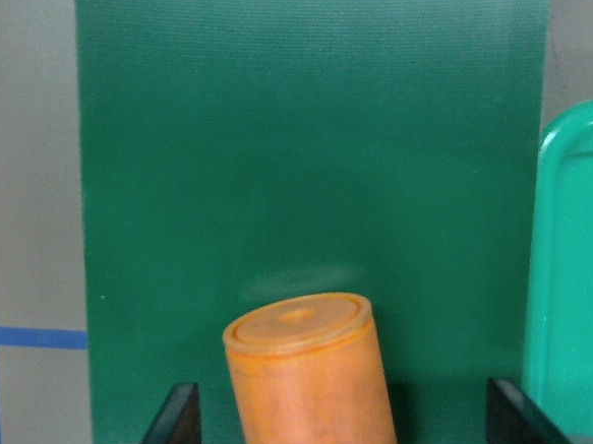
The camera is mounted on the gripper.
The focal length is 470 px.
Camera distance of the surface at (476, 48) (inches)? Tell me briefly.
The camera is 5.9 inches from the surface at (476, 48).
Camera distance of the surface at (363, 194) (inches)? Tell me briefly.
The camera is 6.3 inches from the surface at (363, 194).
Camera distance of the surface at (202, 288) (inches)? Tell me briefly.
The camera is 6.5 inches from the surface at (202, 288).
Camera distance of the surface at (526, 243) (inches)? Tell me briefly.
The camera is 6.1 inches from the surface at (526, 243).
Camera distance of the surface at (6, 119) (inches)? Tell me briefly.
The camera is 9.1 inches from the surface at (6, 119).
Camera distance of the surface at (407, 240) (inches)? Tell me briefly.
The camera is 6.3 inches from the surface at (407, 240).
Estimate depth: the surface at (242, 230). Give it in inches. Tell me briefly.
6.4 inches.
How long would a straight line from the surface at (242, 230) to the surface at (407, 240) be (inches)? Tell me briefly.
I'd say 2.2 inches.
